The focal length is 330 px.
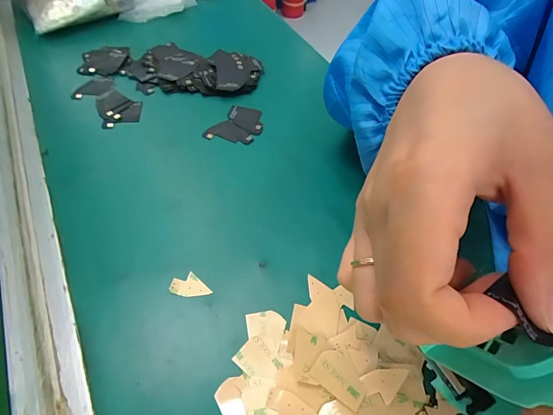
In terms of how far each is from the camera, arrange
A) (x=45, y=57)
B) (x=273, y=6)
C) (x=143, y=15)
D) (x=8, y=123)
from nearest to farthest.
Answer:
(x=8, y=123) → (x=45, y=57) → (x=143, y=15) → (x=273, y=6)

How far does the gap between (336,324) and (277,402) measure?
57mm

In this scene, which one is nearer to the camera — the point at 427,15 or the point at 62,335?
the point at 427,15

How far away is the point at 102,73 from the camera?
344mm

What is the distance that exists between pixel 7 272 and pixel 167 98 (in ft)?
0.658

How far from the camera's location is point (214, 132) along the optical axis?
30.4 centimetres

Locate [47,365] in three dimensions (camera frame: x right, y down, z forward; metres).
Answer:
(-0.129, 0.089, 0.188)

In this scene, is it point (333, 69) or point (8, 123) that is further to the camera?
point (8, 123)

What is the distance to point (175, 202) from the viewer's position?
28.7cm

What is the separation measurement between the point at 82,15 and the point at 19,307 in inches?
13.63

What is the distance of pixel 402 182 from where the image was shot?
107mm

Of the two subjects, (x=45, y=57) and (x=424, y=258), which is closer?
(x=424, y=258)

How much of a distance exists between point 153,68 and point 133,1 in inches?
5.39

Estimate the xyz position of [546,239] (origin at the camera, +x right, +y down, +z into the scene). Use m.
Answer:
(0.084, 0.010, 0.104)

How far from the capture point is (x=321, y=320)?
0.689 ft

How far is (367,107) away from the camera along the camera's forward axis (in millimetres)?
186

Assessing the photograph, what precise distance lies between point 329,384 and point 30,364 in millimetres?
167

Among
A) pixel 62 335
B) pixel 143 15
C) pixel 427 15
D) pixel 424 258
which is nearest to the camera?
pixel 424 258

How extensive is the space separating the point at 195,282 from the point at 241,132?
14.7 centimetres

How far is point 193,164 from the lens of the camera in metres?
0.296

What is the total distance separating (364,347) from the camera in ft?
0.652

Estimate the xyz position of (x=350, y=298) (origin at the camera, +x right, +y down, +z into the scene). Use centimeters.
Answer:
(4.8, 5.9, 21.9)

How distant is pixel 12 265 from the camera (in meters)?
0.224
